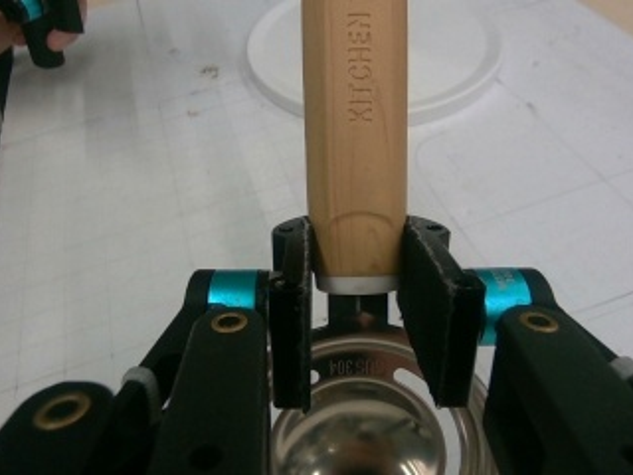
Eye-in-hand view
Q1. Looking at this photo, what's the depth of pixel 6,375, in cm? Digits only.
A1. 21.2

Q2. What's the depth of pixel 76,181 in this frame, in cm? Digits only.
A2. 29.2

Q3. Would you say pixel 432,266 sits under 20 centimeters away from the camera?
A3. Yes.

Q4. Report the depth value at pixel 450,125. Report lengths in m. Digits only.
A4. 0.299

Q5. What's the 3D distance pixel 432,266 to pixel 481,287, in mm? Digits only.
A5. 12

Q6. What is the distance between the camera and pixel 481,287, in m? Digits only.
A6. 0.072

